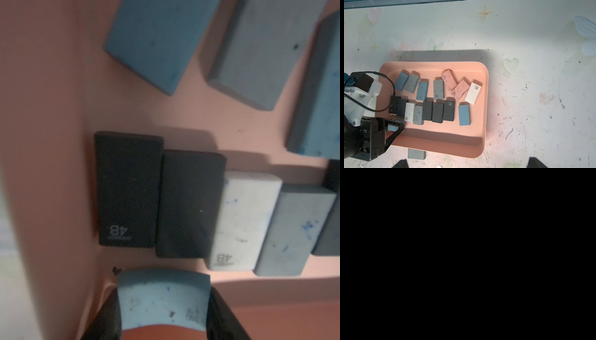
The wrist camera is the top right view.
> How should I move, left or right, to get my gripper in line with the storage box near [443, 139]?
Left.
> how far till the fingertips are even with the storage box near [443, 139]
6.5 in.
